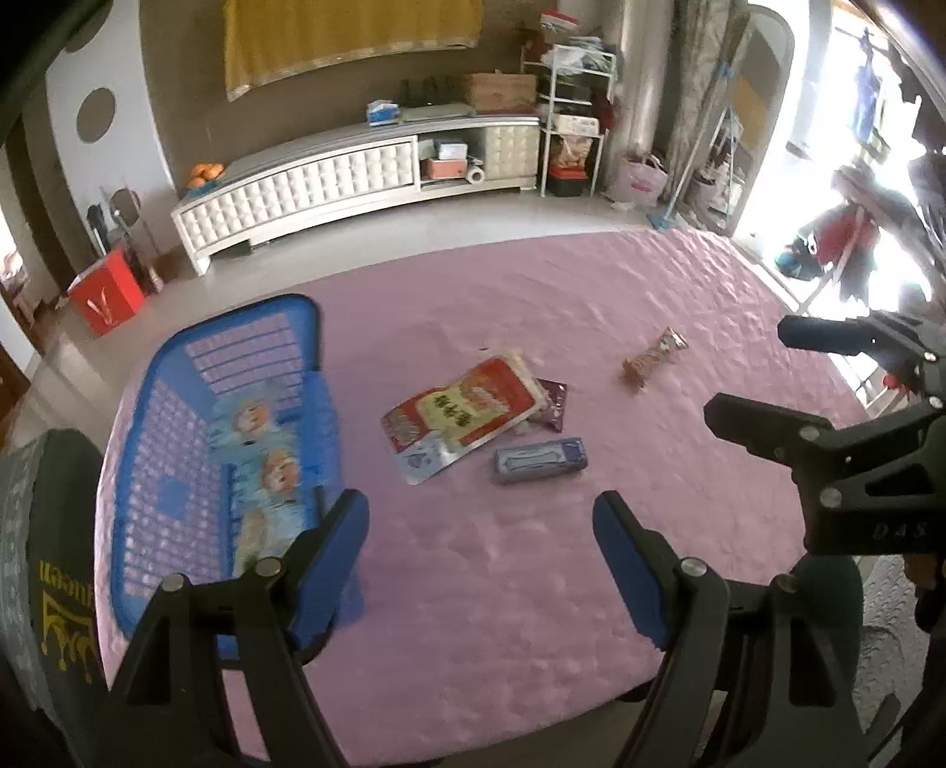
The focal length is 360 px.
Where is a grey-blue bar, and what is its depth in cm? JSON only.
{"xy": [541, 461], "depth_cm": 29.2}
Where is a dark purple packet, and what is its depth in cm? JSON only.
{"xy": [553, 402], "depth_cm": 34.3}
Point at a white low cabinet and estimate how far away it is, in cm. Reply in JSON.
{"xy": [355, 172], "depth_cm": 122.4}
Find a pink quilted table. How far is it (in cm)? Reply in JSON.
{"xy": [592, 284], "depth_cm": 45.7}
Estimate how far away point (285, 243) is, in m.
1.332
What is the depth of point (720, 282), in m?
0.482
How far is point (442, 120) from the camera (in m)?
1.170
